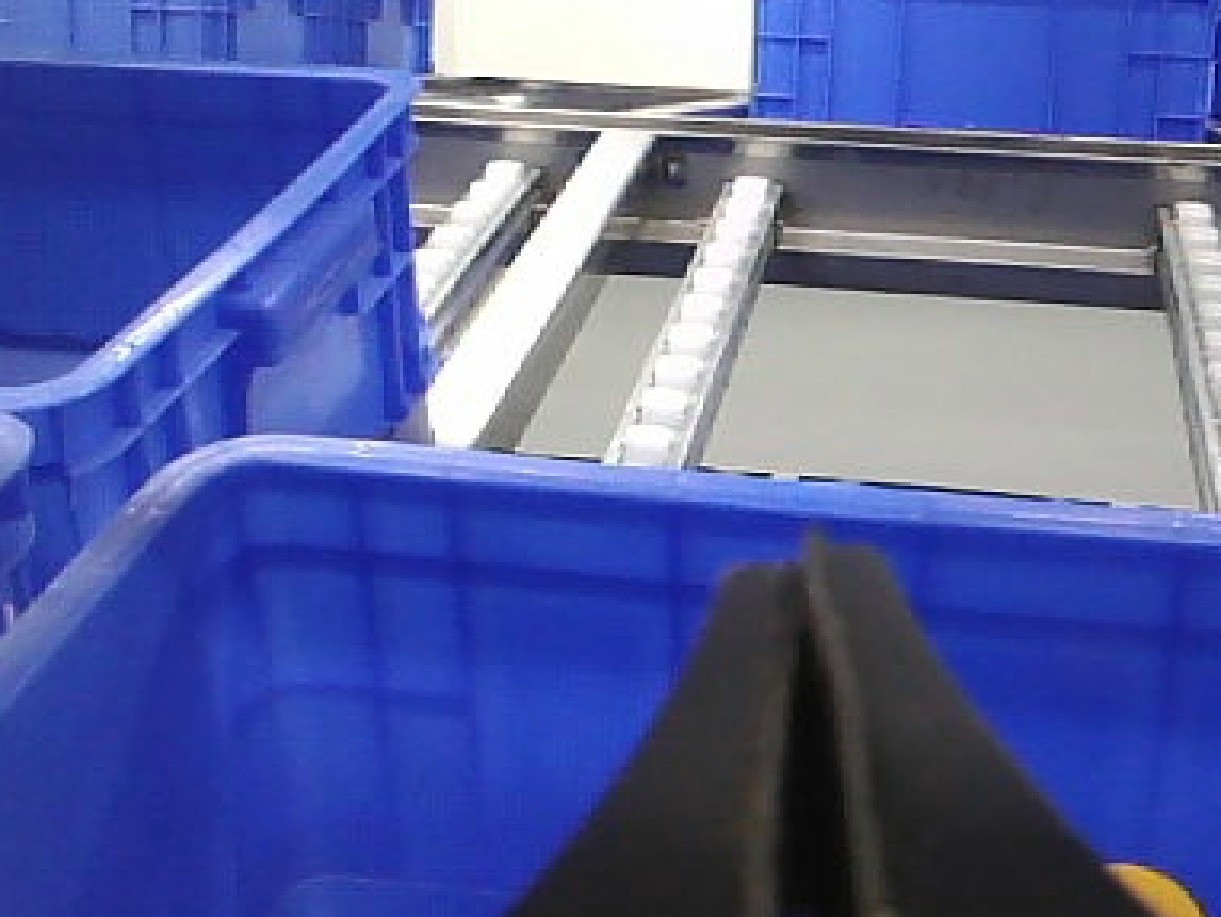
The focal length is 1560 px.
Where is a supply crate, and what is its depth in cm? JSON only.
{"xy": [1097, 49], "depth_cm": 134.5}
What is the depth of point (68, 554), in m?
0.477
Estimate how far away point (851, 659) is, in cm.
9.5
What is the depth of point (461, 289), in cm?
93.2
